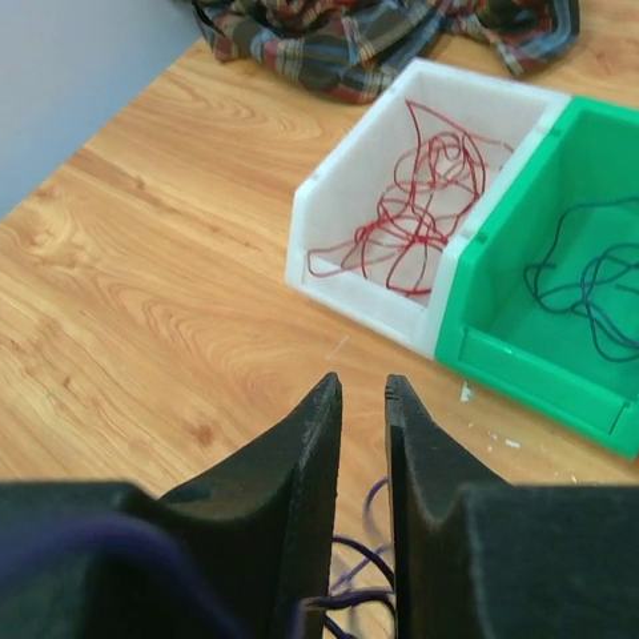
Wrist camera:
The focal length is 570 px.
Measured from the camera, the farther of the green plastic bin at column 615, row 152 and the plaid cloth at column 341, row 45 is the plaid cloth.
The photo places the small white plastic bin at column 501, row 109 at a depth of 15.1 in.
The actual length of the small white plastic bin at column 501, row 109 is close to 7.3 in.
